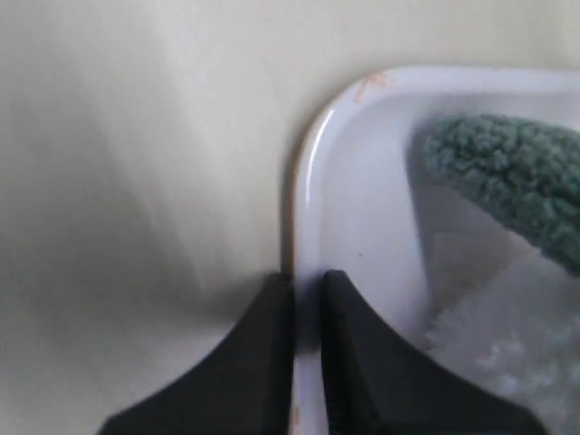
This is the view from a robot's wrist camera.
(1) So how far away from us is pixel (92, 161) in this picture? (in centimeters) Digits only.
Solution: 10.3
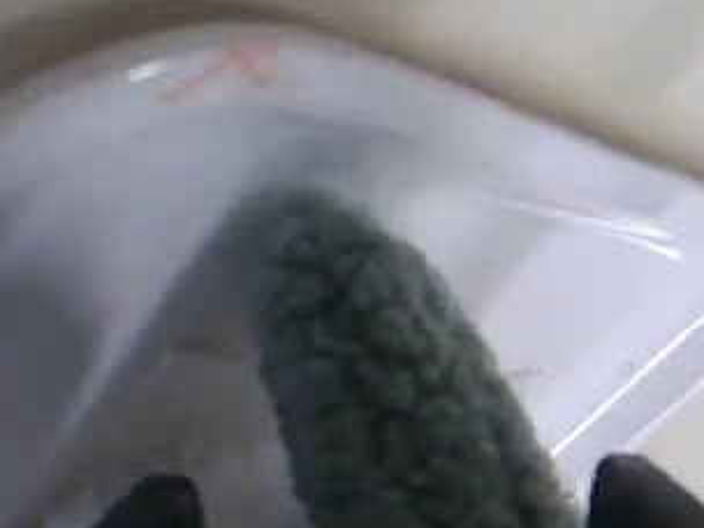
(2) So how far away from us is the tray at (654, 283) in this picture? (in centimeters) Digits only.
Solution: 21.8
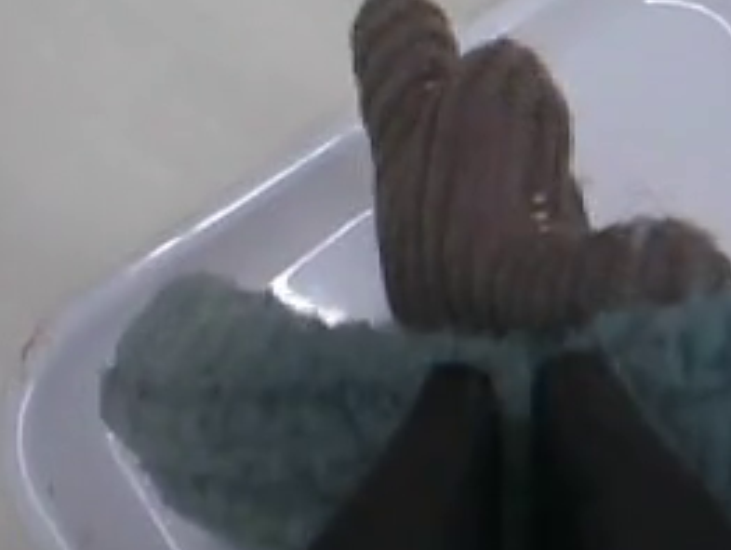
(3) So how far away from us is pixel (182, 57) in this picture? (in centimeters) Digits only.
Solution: 29.9
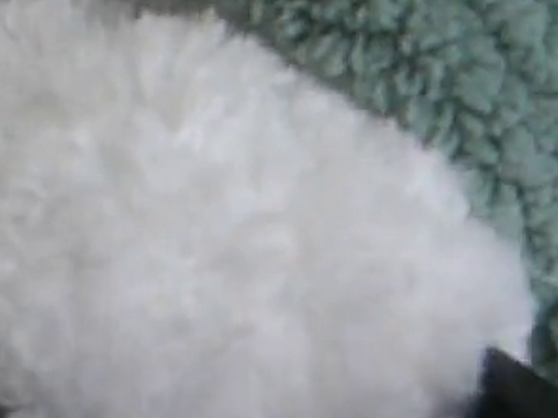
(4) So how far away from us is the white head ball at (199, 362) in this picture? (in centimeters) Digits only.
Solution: 10.6
